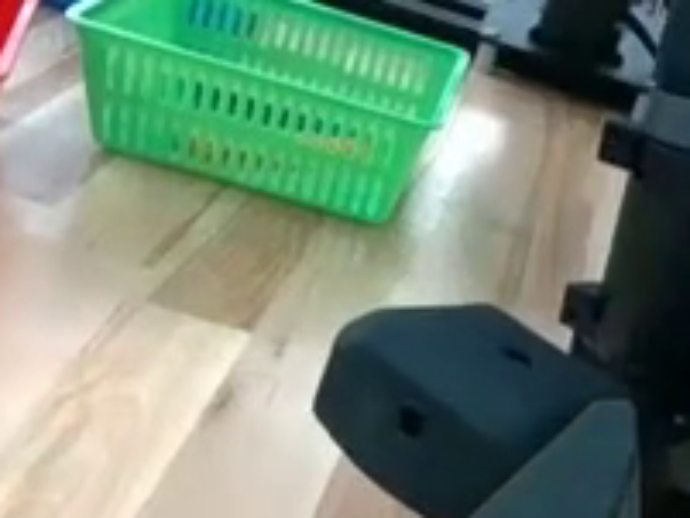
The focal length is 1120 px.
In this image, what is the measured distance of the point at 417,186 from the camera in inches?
21.53

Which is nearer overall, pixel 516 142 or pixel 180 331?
pixel 180 331

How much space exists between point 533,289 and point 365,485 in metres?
0.159

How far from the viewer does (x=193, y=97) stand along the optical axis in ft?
1.576

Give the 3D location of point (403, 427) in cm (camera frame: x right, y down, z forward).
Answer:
(1.2, 3.2, 21.4)

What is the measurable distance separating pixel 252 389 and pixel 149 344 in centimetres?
3.8

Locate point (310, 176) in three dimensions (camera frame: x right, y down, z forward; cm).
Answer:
(-1.2, -3.5, 48.9)

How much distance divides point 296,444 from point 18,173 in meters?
0.183

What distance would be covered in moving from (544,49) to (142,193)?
33.5cm

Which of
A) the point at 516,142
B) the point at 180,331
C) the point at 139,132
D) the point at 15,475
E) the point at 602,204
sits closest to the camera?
the point at 15,475

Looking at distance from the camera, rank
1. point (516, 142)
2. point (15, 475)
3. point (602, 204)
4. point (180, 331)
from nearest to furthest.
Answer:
1. point (15, 475)
2. point (180, 331)
3. point (602, 204)
4. point (516, 142)

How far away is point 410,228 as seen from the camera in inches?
19.84

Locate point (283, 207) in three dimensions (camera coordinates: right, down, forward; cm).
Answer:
(-2.3, -2.2, 49.5)

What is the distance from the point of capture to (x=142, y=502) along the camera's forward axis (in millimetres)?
328

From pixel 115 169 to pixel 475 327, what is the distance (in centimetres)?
29.3

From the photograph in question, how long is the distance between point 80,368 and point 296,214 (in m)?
0.143

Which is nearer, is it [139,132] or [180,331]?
[180,331]

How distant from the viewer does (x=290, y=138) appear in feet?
1.575

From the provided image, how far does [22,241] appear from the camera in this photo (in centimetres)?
43.5

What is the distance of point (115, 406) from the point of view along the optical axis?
0.362m

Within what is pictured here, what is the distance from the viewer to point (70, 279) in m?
0.418

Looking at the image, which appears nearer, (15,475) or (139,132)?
(15,475)

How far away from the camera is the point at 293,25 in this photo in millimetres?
573
